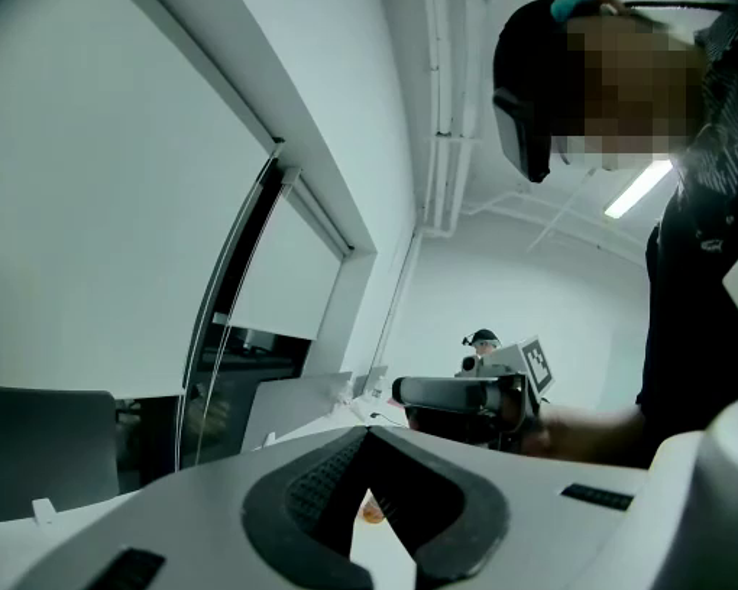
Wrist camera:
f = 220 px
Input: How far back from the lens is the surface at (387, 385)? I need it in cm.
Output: 239 cm.
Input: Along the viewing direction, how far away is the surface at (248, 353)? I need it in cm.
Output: Roughly 90 cm from the viewpoint.
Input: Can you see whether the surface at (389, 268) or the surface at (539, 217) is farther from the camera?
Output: The surface at (539, 217) is the more distant one.
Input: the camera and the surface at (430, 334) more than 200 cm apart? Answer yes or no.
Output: Yes.
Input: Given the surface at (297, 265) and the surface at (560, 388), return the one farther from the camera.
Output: It's the surface at (560, 388).
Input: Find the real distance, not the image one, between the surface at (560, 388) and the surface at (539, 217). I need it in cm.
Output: About 216 cm apart.
